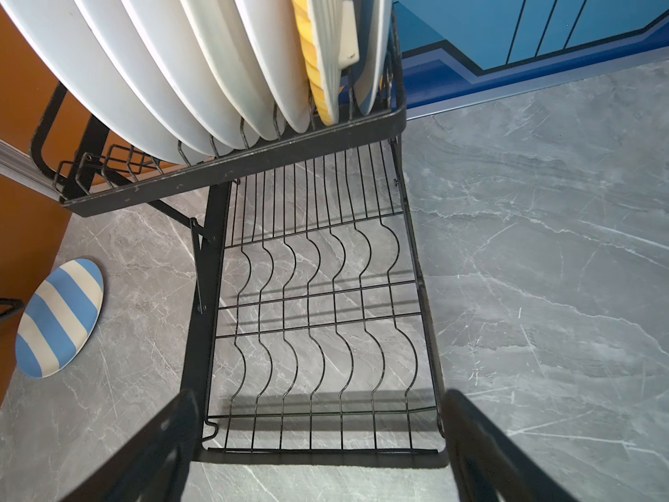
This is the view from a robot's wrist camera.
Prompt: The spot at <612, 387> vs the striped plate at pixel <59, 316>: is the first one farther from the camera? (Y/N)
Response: N

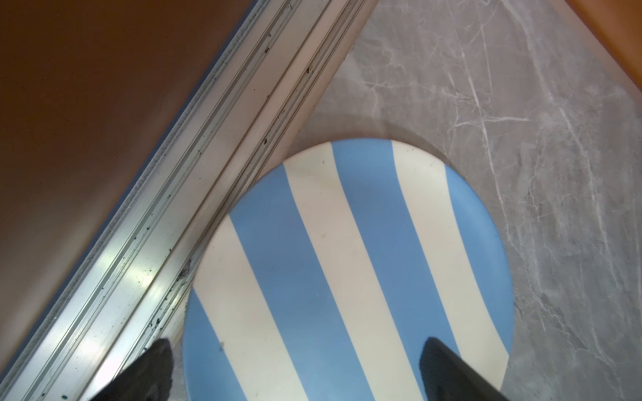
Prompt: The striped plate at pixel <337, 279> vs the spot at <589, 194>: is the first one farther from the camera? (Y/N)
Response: N

